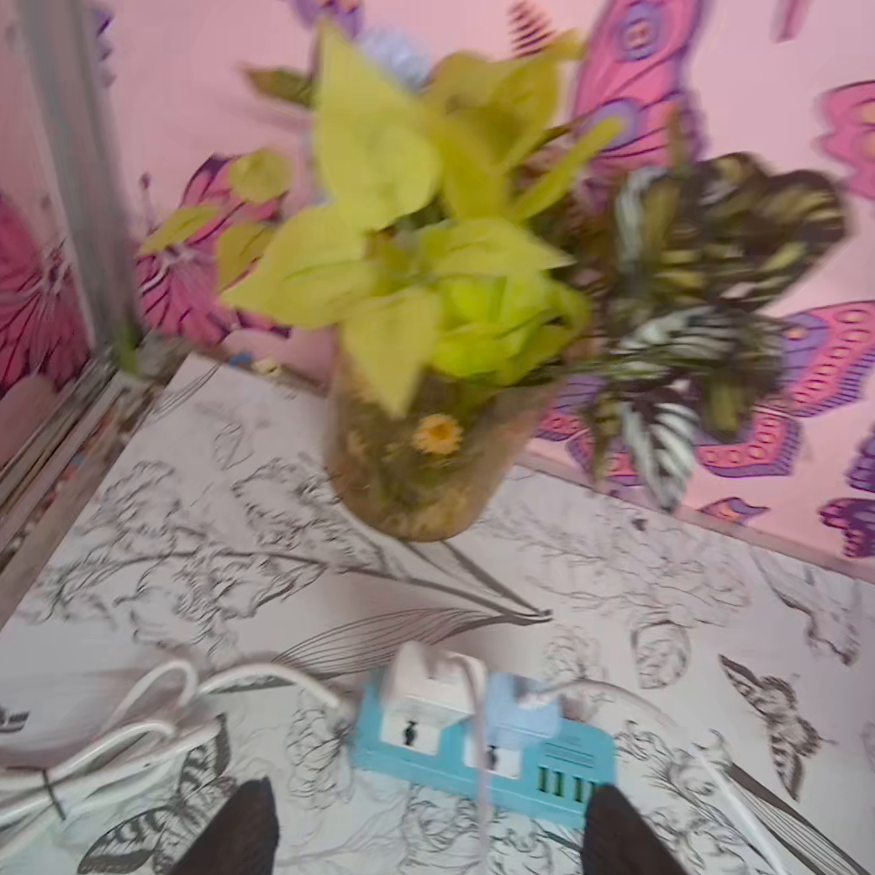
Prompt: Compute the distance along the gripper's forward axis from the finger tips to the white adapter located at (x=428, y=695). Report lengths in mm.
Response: 160

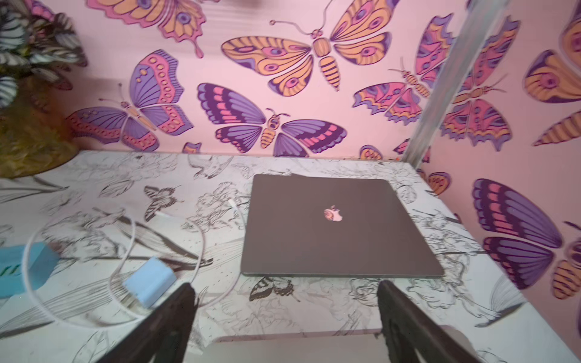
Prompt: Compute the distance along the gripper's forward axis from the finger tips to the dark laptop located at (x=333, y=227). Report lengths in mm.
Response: 219

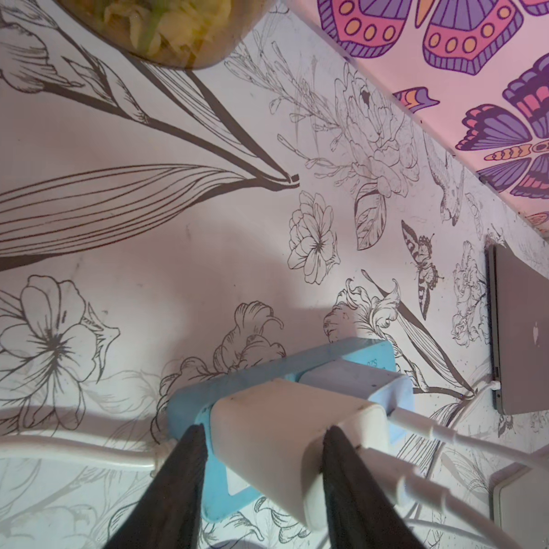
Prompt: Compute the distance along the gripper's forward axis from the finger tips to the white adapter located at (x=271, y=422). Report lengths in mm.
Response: 12

